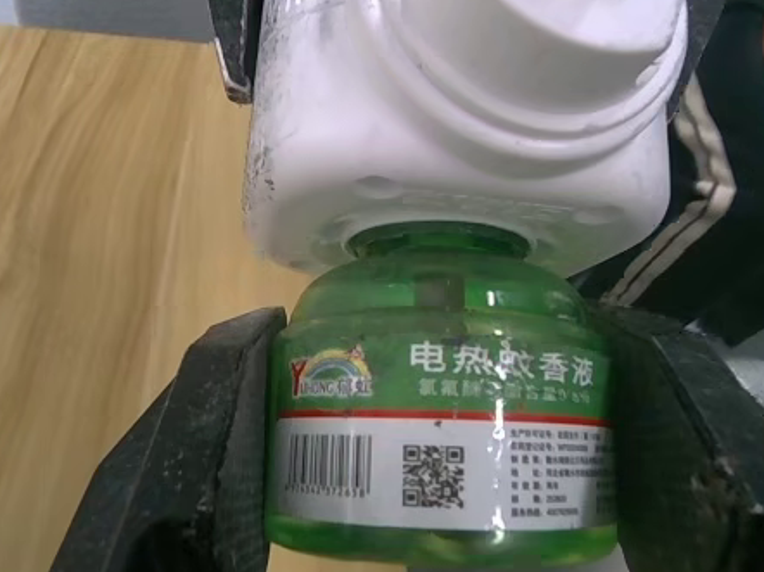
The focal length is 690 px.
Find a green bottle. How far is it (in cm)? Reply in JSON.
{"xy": [441, 365], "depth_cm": 7.2}
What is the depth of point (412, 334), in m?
0.073
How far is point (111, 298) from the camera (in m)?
0.305
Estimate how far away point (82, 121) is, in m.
0.397
